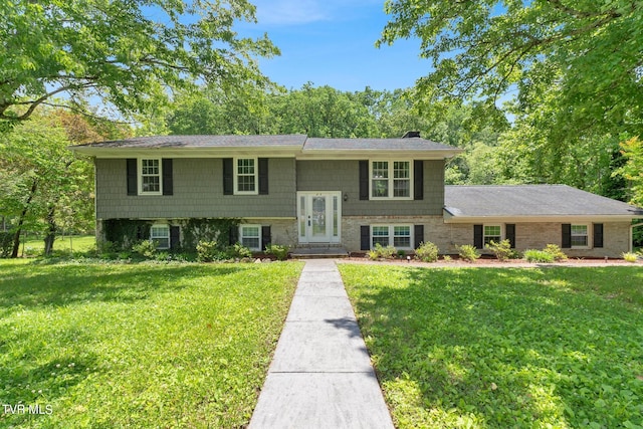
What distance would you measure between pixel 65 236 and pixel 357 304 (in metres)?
32.0

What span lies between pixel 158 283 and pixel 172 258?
4365 mm

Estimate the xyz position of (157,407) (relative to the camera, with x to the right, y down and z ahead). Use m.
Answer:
(-1.42, 1.67, 2.70)

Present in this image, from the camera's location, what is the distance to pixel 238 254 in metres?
11.7

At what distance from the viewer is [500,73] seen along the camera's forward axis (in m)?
9.98

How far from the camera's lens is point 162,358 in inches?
139

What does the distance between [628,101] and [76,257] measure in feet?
57.4

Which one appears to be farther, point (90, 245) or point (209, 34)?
point (90, 245)

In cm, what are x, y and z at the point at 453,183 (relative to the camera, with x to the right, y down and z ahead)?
(1331, -314, 3138)

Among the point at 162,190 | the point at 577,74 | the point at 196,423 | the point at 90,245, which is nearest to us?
the point at 196,423

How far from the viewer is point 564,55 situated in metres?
6.54

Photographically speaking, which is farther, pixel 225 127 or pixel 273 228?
pixel 225 127

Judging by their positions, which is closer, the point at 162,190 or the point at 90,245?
the point at 162,190

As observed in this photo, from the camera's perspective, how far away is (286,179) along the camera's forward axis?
480 inches

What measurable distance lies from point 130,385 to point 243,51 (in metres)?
11.5

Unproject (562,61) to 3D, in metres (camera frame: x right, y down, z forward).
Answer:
(5.02, -3.19, 6.50)

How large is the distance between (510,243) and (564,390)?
449 inches

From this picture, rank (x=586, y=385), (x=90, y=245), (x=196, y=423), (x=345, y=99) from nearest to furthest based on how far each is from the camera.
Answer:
1. (x=196, y=423)
2. (x=586, y=385)
3. (x=90, y=245)
4. (x=345, y=99)

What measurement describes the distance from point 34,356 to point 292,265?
628 centimetres

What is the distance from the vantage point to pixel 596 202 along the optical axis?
539 inches

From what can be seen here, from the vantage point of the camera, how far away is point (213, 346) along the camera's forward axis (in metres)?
3.83

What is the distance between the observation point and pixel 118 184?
39.7ft

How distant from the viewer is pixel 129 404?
108 inches
